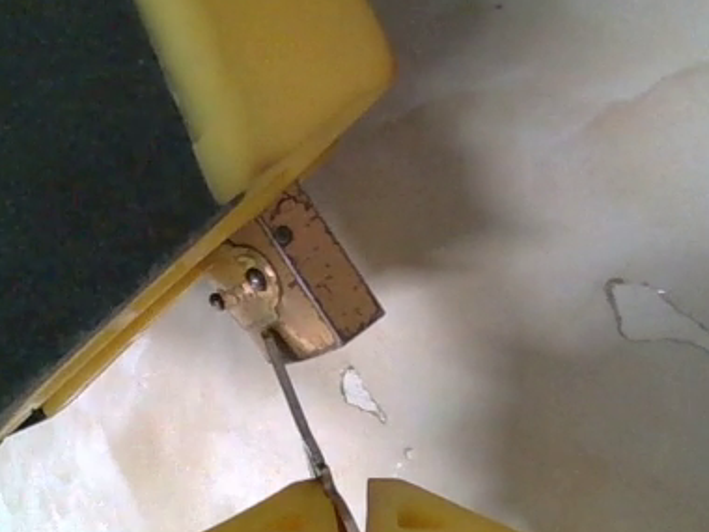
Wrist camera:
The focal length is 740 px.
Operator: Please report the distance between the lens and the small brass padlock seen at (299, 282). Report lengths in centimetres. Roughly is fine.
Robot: Approximately 9 cm
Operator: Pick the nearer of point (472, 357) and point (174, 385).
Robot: Point (472, 357)
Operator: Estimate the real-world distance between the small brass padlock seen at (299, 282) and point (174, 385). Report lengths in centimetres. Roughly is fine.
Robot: Approximately 9 cm
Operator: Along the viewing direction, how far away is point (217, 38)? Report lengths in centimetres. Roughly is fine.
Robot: Approximately 7 cm
